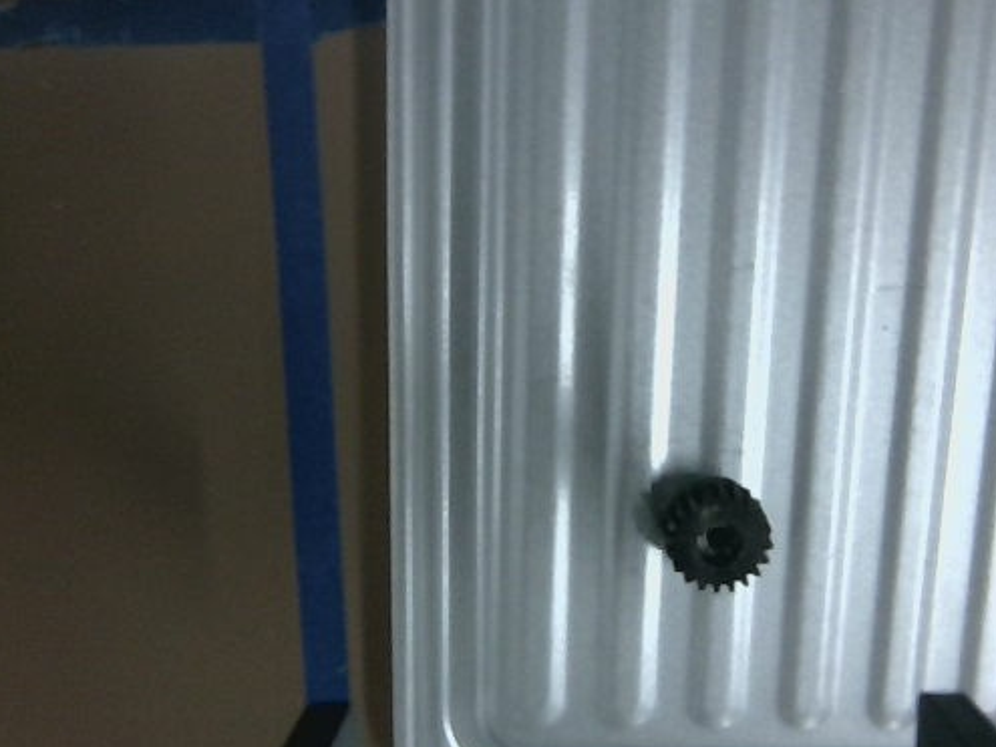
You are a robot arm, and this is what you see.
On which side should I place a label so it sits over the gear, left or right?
Right
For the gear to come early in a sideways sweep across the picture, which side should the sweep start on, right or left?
Right
